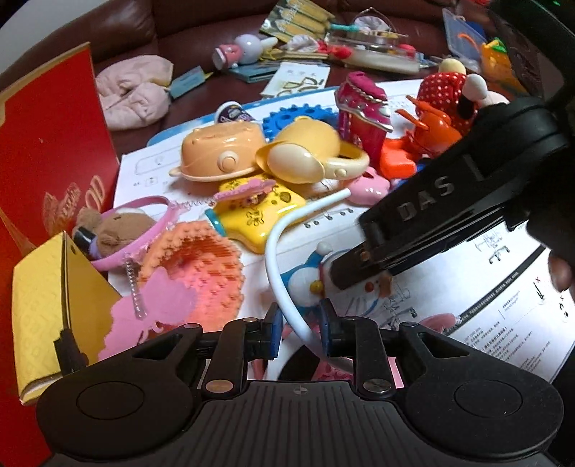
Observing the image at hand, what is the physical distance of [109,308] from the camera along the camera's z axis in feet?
0.479

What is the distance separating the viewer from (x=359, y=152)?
27.5cm

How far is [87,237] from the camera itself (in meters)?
0.178

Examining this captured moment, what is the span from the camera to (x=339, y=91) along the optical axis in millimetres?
273

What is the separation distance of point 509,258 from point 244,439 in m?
0.300

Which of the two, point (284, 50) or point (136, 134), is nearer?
point (136, 134)

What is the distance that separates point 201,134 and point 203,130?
0.054 ft

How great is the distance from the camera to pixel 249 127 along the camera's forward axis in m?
0.265

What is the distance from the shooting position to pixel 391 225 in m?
0.085

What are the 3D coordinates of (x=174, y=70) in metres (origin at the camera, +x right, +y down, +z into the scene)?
(-0.412, -0.579, 0.685)

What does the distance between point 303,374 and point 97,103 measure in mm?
388

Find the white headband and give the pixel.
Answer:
(272, 258)

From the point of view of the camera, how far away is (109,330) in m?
0.127

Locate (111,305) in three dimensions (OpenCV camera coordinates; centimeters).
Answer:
(-13.1, 4.2, 15.2)

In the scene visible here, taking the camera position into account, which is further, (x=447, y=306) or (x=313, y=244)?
(x=313, y=244)

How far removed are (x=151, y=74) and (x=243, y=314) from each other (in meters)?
0.829

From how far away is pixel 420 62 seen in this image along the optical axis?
67.3 cm

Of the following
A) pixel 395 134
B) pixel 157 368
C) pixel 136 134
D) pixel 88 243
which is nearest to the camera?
pixel 157 368
